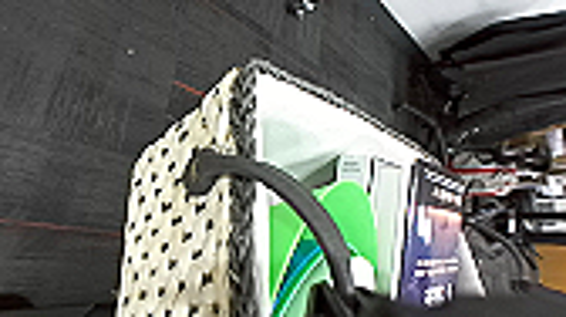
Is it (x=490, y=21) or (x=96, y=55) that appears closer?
(x=96, y=55)

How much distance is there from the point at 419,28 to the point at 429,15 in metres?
0.110

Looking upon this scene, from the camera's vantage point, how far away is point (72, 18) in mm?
718

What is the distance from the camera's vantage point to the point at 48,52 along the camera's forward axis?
67.8 centimetres

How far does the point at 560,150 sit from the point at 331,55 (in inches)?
70.42

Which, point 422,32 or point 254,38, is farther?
point 422,32

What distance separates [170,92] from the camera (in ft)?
2.854

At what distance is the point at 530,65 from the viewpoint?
4.412ft

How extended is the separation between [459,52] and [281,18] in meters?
1.035

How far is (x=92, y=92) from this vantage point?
73.1 cm

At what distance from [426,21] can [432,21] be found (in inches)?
1.49

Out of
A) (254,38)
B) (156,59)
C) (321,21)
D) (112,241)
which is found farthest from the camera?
(321,21)

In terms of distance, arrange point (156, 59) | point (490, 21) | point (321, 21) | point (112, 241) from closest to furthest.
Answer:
point (112, 241)
point (156, 59)
point (321, 21)
point (490, 21)

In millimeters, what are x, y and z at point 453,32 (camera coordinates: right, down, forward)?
(1063, -823, 1833)

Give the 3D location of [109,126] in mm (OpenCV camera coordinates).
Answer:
(-421, -100, 748)

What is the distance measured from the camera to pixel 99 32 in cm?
75.7

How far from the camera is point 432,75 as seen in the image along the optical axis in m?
2.184

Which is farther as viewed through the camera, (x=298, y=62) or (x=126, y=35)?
(x=298, y=62)

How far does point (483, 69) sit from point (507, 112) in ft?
0.906

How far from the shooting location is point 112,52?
0.774 metres

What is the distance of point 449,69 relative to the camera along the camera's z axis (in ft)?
7.049

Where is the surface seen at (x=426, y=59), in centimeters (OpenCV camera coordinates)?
(102.5, -75.1, 209.5)

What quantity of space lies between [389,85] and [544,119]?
780 mm
